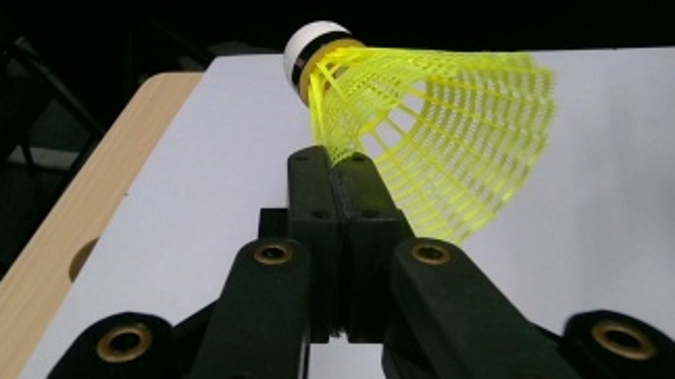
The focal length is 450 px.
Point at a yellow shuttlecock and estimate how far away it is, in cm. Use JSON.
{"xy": [465, 161], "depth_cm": 14.6}
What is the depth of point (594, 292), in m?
0.259
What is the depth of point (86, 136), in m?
1.564
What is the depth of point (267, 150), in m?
0.393
